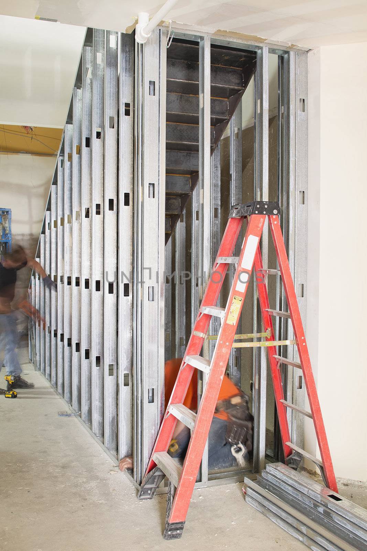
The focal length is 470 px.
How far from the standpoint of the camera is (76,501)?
250 centimetres

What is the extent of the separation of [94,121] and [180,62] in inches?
31.3

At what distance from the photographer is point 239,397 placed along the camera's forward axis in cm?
301

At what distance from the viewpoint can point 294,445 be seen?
8.43ft

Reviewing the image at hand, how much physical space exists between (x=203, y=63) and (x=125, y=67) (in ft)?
1.56

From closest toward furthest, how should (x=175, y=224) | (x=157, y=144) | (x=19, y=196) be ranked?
(x=157, y=144) < (x=175, y=224) < (x=19, y=196)

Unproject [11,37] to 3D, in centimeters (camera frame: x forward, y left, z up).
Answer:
(372, 137, 189)

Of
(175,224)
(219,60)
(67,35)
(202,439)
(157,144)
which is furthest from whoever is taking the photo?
(175,224)

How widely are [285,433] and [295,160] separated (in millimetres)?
1624

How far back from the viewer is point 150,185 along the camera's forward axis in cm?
260

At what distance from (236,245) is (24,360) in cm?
425

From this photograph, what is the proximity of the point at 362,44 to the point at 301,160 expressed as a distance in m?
0.72

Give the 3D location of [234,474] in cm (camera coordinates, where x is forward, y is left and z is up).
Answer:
(284, -31, -121)

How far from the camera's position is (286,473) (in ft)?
8.11

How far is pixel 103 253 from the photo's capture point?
3377 millimetres

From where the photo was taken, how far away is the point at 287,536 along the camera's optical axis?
86.0 inches

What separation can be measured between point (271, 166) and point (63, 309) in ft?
8.15

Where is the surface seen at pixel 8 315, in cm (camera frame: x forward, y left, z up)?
(489, 184, -42)

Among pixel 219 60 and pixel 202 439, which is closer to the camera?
pixel 202 439

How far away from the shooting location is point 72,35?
380 cm

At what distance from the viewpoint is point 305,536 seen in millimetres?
2105

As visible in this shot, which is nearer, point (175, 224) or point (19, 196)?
point (175, 224)

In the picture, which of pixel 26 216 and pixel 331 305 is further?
pixel 26 216
